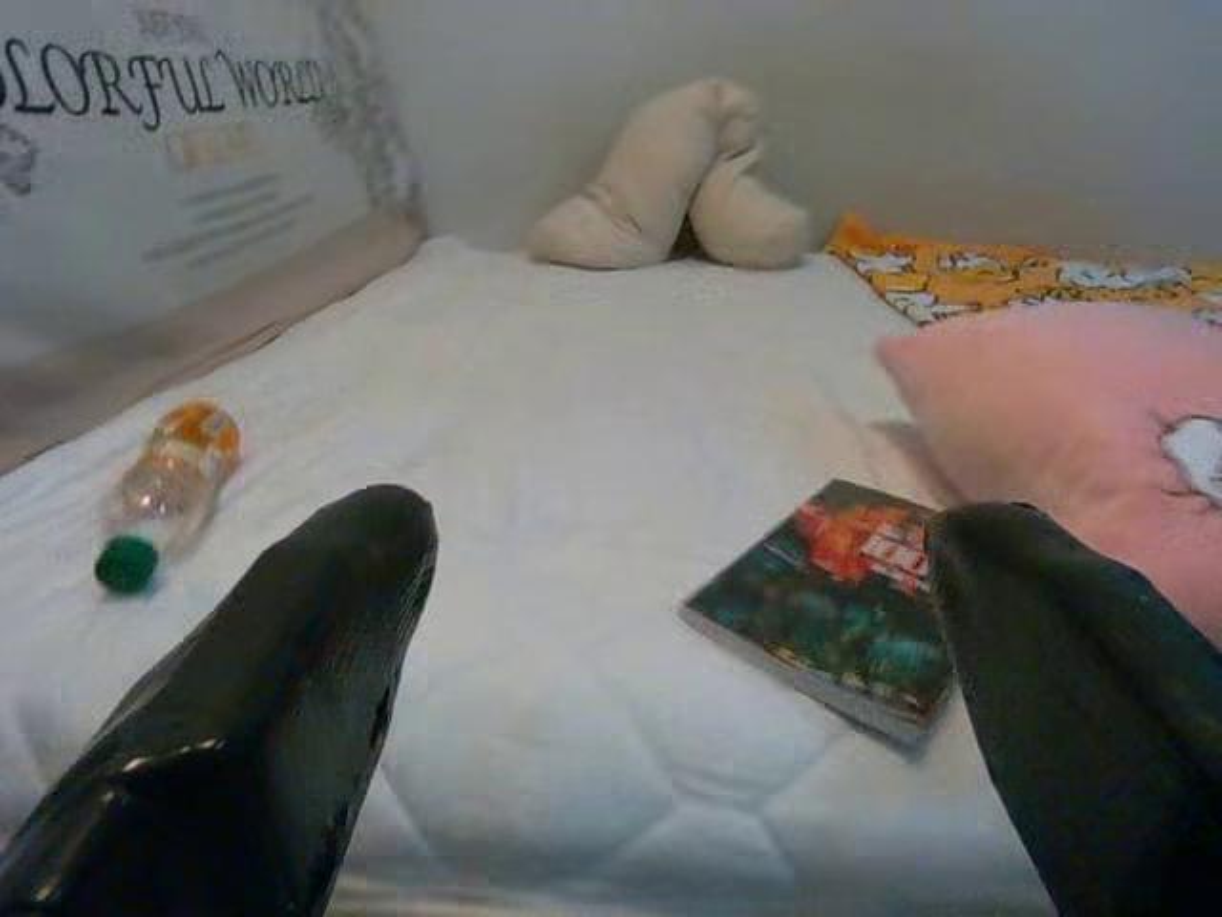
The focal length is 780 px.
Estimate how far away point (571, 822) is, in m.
0.373
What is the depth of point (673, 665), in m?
0.416
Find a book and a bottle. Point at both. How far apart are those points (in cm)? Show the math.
Book: pixel (825, 602), depth ≈ 44.4 cm
Bottle: pixel (159, 507), depth ≈ 48.2 cm
Gap in the image plane ≈ 40.8 cm
Depth gap = 48.2 − 44.4 = 3.8 cm
Distance = √(gap in the image plane² + depth gap²) = √(40.8² + 3.8²) = 41.0 cm
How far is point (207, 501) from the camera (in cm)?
52.5
